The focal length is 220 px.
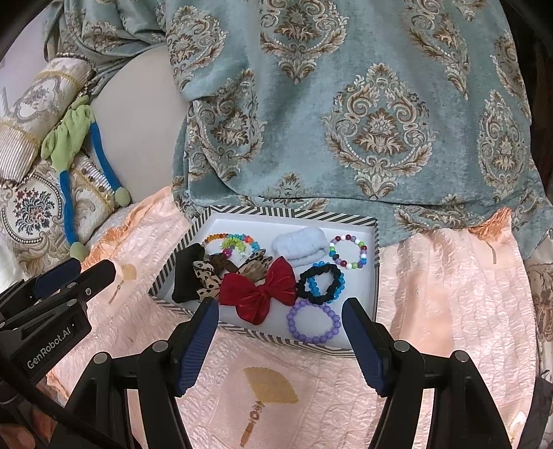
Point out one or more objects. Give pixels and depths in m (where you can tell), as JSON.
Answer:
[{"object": "white scrunchie", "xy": [300, 246], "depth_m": 0.330}, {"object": "rainbow bracelet", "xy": [233, 239]}, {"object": "red bow", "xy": [260, 291], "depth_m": 0.292}, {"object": "purple bead bracelet", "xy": [312, 322]}, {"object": "teal patterned cloth", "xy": [329, 108], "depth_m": 0.370}, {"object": "multicolour bead bracelet", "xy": [348, 252]}]

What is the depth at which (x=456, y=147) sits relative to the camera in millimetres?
288

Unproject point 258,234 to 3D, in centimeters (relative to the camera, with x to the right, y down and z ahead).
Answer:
(-3.3, 1.8, 41.0)

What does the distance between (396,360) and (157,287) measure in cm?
35.5

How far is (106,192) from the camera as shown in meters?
0.64

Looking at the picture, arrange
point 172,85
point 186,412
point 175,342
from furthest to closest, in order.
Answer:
point 172,85 → point 186,412 → point 175,342

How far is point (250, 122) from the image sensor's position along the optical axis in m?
0.43

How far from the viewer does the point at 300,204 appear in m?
0.43

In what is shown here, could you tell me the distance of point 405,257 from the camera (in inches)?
12.17

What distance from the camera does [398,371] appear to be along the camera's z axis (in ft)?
0.18

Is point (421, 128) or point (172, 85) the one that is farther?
point (172, 85)

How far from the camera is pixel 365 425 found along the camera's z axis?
14.7 cm

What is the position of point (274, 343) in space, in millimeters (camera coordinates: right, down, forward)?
(-3, 145, 244)

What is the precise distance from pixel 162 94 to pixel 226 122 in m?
0.23

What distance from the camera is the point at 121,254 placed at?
1.421 feet

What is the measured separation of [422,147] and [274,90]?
29.1cm

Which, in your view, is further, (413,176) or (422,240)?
(413,176)

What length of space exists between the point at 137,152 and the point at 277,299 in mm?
643
